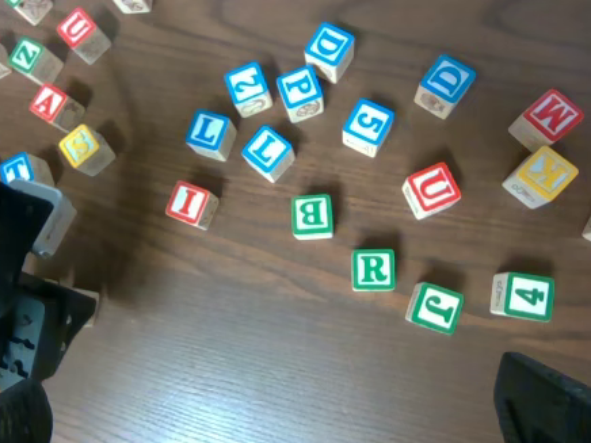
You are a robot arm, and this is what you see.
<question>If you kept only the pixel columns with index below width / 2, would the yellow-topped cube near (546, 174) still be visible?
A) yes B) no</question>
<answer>B</answer>
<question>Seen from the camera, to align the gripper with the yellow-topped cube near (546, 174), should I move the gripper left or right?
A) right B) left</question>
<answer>A</answer>
